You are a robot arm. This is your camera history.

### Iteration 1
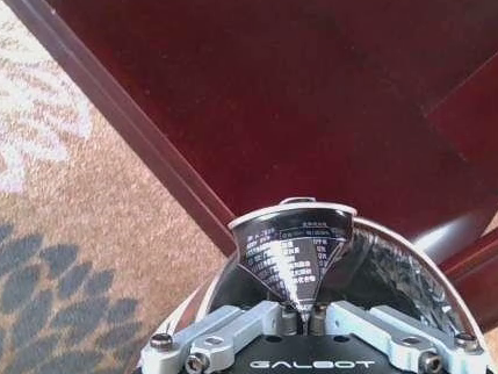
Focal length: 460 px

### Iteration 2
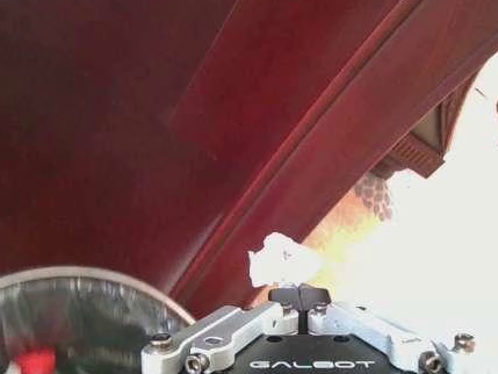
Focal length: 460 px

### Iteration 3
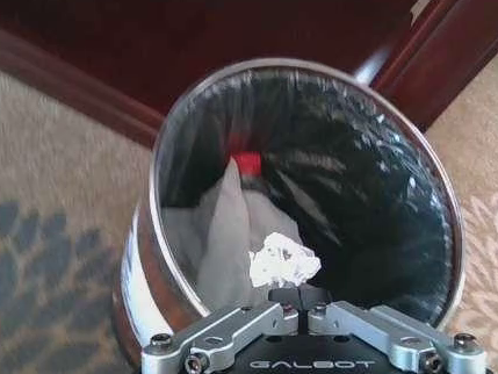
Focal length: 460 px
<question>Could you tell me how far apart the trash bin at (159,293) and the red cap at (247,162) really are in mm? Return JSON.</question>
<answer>{"result_mm": 175}</answer>
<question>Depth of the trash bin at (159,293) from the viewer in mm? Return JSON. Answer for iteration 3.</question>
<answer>{"result_mm": 292}</answer>
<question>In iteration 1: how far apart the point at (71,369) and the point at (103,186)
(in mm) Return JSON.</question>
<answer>{"result_mm": 212}</answer>
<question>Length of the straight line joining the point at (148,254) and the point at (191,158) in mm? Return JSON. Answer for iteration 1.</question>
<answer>{"result_mm": 125}</answer>
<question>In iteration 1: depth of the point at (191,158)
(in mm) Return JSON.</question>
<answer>{"result_mm": 543}</answer>
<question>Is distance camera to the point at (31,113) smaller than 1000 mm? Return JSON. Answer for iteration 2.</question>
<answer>{"result": true}</answer>
